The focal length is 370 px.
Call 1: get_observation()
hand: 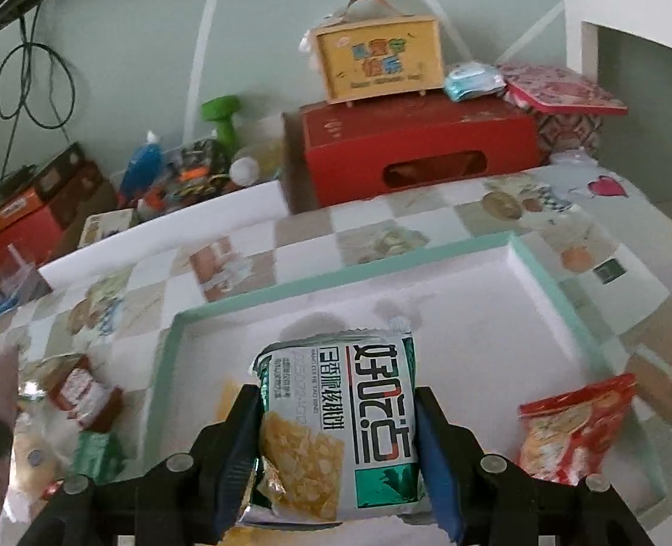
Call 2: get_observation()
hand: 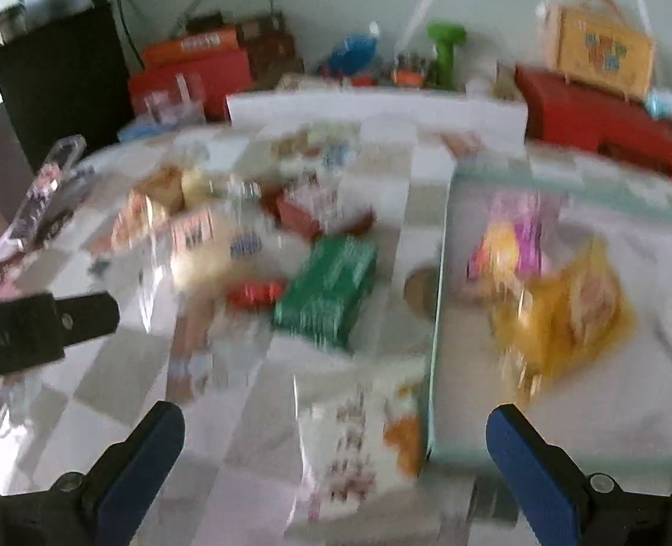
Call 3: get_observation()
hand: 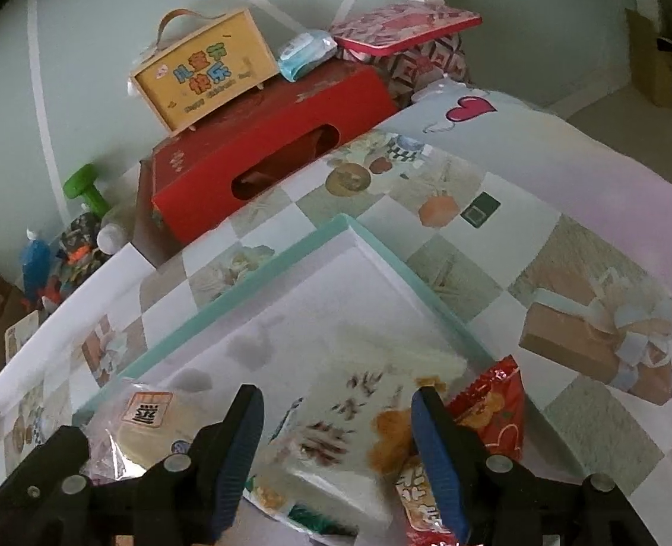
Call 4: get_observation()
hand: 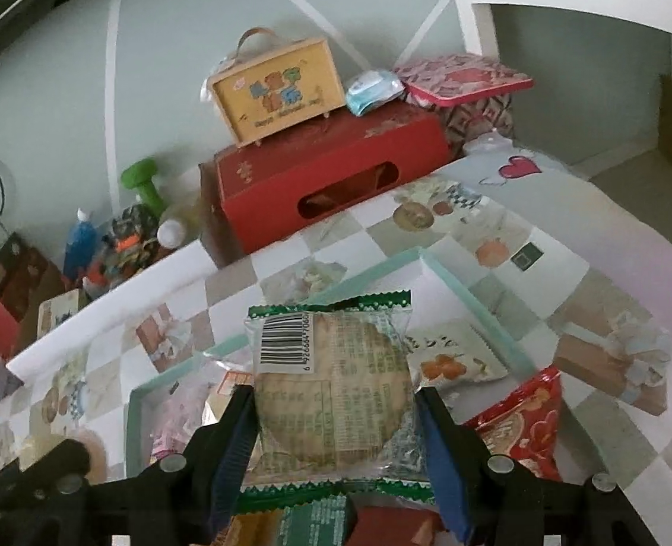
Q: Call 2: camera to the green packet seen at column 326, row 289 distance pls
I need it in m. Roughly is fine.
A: 0.20m
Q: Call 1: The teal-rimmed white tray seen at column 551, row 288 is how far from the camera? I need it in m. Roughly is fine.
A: 0.23m
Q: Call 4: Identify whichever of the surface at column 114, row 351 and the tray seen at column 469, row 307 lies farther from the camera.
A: The surface at column 114, row 351
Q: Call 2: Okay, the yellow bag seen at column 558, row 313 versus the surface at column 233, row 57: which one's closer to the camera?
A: The yellow bag seen at column 558, row 313
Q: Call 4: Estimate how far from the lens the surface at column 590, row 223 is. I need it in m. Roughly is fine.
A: 0.29m
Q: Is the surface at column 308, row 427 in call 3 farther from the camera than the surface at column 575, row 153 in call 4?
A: Nope
